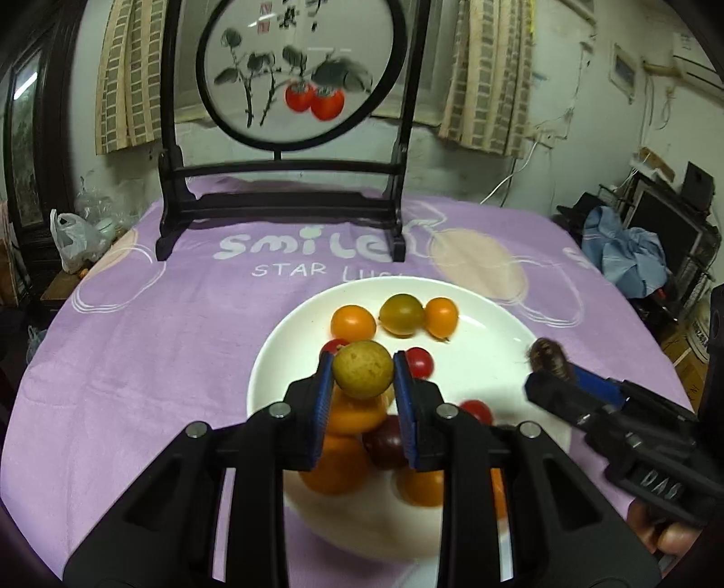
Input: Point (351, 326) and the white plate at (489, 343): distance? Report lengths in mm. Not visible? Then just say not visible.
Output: 141 mm
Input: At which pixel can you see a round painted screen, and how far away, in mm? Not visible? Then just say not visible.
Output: (297, 68), 257 mm
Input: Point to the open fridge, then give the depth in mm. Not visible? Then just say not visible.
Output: not visible
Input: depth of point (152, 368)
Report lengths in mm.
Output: 190 mm
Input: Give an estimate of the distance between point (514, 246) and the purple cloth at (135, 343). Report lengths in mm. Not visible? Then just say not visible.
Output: 543 mm
